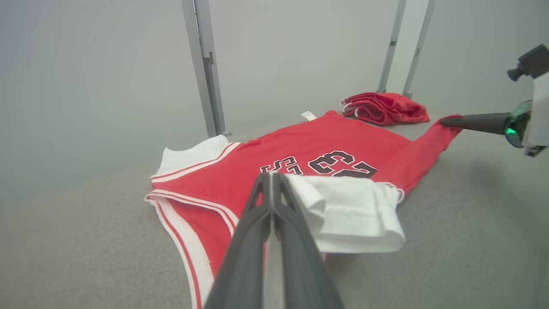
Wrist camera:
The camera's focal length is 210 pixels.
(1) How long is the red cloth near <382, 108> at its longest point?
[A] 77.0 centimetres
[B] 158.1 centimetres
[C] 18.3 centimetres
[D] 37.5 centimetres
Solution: [C]
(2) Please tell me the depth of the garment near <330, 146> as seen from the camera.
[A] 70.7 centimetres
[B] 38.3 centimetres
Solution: [B]
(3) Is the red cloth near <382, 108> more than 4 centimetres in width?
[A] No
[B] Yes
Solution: [B]
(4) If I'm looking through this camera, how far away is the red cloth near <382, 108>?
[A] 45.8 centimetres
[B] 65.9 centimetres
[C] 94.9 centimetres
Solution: [A]
